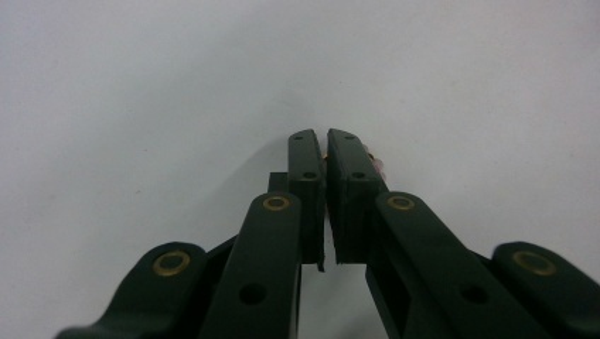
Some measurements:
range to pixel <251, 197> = 0.112 metres
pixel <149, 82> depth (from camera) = 0.116 metres
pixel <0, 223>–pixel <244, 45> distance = 0.114 metres
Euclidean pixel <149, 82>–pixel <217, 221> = 0.058 metres
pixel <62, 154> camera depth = 0.116 metres
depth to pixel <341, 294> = 0.109 metres
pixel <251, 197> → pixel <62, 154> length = 0.074 metres
